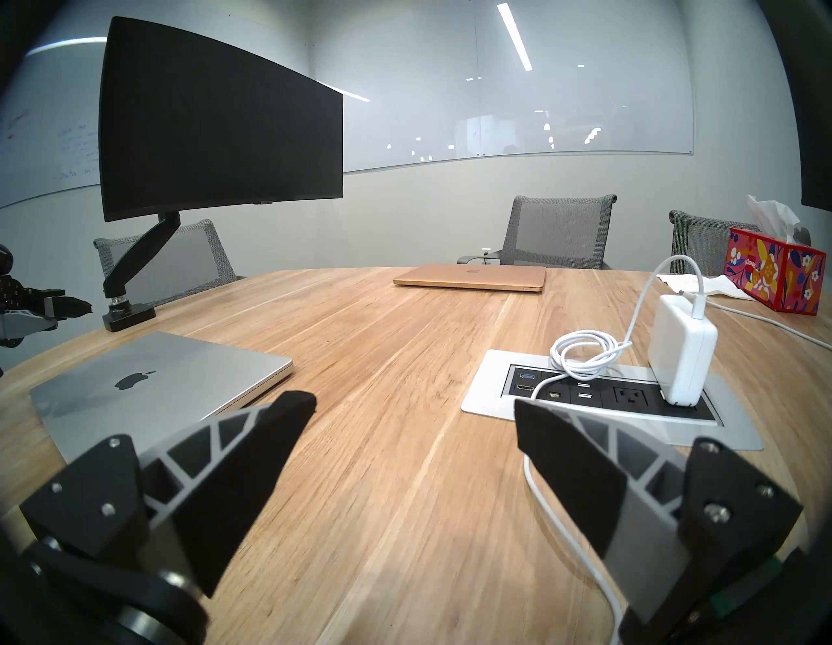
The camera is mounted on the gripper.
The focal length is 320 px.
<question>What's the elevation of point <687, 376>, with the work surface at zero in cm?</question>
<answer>About 3.4 centimeters</answer>
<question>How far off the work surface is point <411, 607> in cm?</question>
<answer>About 0.0 centimeters</answer>
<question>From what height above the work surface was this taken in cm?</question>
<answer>About 16.8 centimeters</answer>
